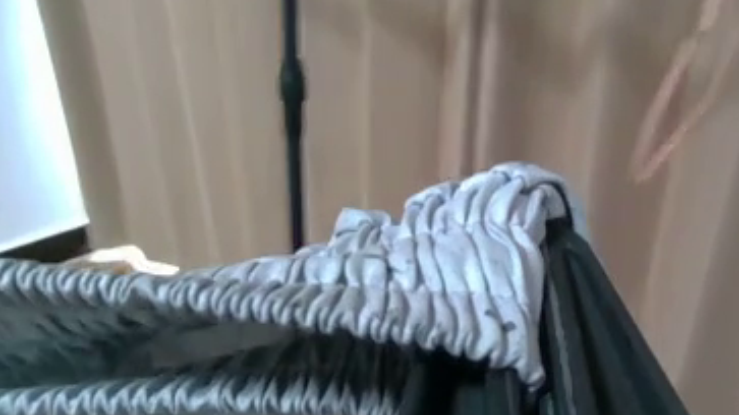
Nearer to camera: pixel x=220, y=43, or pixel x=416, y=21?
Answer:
Pixel x=416, y=21.
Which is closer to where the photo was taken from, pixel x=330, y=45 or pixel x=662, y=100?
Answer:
Pixel x=662, y=100.
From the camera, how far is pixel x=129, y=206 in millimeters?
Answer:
Around 1603 mm.
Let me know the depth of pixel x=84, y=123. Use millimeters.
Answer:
Around 1583 mm.
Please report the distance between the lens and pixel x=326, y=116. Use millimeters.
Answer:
Around 1125 mm.
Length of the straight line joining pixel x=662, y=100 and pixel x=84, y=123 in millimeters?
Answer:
Around 1268 mm.
